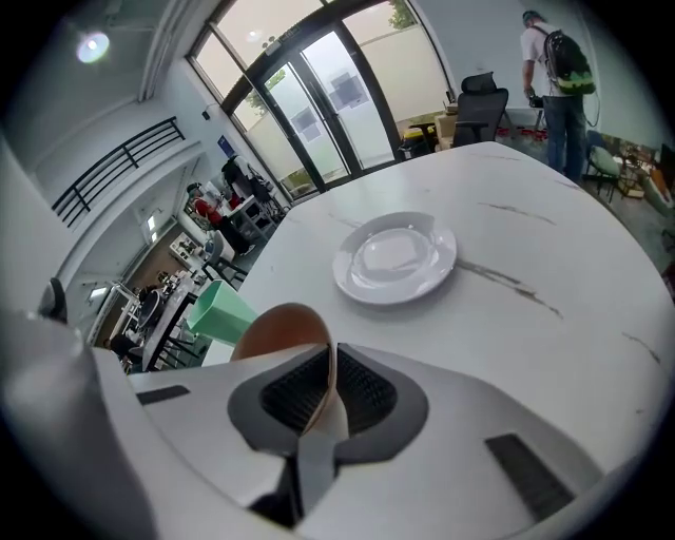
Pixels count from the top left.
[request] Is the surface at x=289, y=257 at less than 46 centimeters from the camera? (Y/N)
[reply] Y
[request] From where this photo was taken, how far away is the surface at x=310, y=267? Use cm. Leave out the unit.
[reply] 26.2
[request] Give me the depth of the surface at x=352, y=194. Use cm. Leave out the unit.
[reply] 38.7
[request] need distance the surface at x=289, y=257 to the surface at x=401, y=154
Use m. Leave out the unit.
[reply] 2.696
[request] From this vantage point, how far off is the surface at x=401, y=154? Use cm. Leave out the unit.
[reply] 206.8
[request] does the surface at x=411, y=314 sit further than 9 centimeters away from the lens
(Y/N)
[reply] Y
